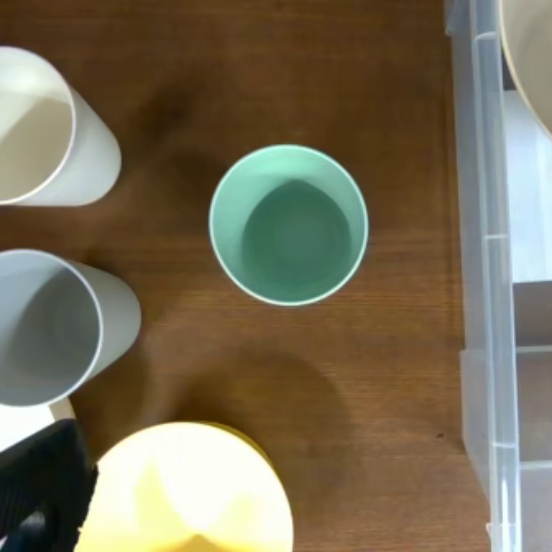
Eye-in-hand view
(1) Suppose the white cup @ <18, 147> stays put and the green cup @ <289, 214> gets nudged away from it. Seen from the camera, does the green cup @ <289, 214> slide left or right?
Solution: right
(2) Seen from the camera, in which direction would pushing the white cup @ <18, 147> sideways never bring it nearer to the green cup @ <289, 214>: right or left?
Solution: left
